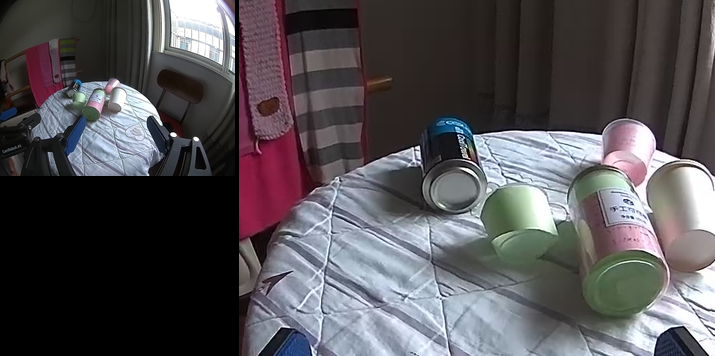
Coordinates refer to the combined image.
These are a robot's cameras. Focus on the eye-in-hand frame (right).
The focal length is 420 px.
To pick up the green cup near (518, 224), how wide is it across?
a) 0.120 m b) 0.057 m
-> b
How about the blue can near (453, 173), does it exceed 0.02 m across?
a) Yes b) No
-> a
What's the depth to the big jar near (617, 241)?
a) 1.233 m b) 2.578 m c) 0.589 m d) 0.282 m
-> d
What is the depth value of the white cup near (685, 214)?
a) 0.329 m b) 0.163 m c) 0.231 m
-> a
